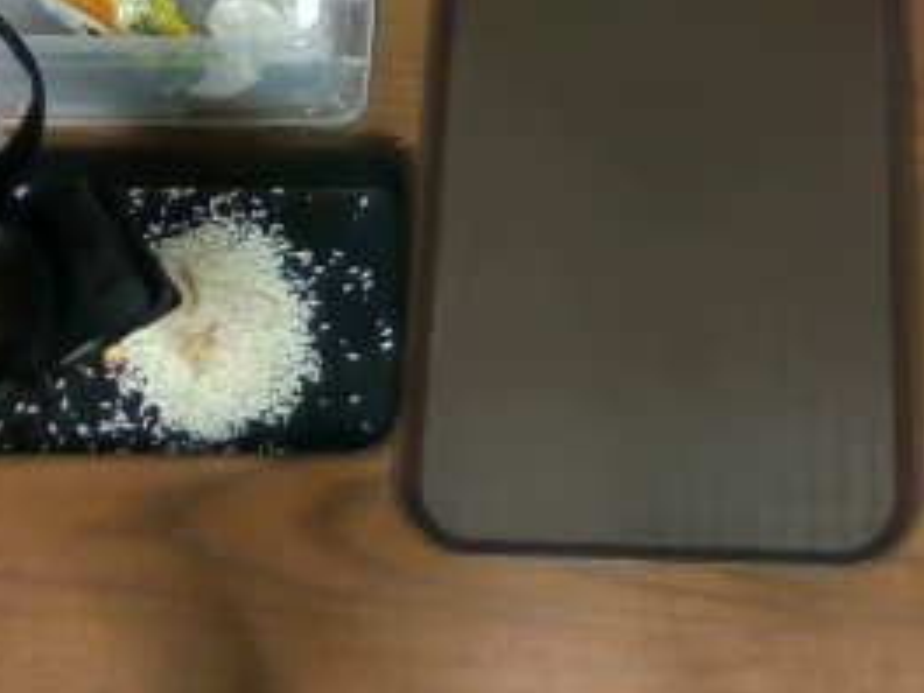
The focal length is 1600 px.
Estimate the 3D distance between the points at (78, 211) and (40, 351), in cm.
6.0
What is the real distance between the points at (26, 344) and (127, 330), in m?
0.05
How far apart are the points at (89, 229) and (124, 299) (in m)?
0.03
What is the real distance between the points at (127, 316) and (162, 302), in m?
0.02
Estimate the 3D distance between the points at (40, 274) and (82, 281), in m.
0.04
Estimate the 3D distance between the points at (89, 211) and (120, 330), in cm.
5.0
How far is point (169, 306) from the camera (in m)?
0.67
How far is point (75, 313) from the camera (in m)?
0.65
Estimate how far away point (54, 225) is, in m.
0.65
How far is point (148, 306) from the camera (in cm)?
64.7
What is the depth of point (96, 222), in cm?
65.0
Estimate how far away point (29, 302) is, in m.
0.60
